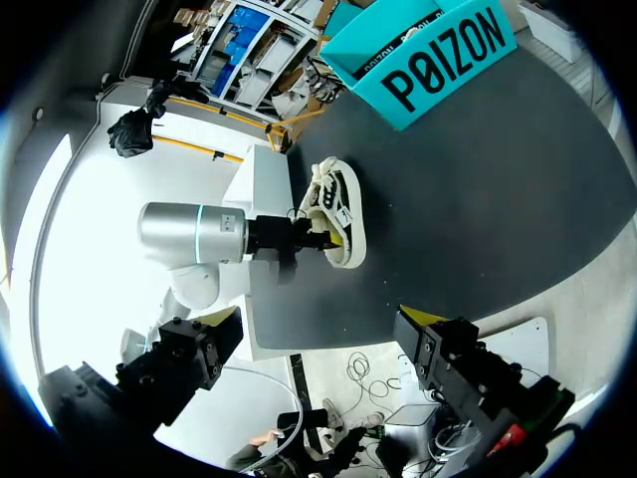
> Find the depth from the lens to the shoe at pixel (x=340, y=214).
About 399 mm.
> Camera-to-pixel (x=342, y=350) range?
About 1342 mm.
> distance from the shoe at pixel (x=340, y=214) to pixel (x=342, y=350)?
About 1276 mm.
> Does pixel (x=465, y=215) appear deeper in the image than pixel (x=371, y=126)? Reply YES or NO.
NO.
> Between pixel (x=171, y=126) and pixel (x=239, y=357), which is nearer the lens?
Pixel (x=239, y=357).
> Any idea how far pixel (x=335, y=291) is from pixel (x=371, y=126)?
About 397 mm.
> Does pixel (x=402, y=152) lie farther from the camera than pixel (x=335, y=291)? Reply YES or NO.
NO.
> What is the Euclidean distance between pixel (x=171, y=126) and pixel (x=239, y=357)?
About 2286 mm.
